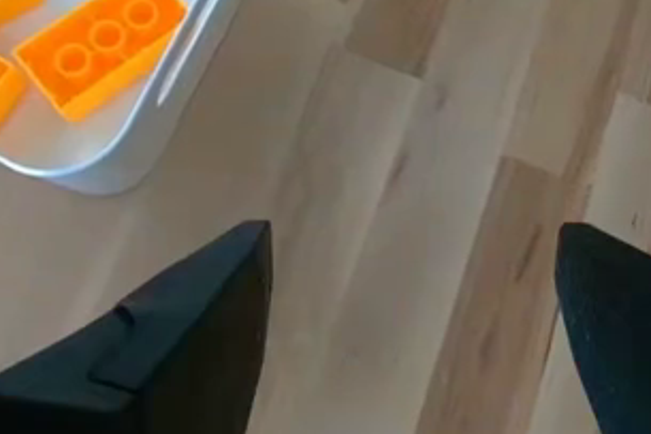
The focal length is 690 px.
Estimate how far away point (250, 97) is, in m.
0.29
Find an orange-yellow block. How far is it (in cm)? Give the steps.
Position in the image: (94, 52)
Endpoints: (82, 6), (134, 79)
Apparent size = √((134 − 82)² + (79 − 6)²) = 90 px
Physical size ≈ 3.4 cm
Distance from the camera = focal length × physical size / apparent size = 690 × 3.4 / 90 = 26.1 cm
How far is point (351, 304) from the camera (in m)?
0.28
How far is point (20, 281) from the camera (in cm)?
26.4
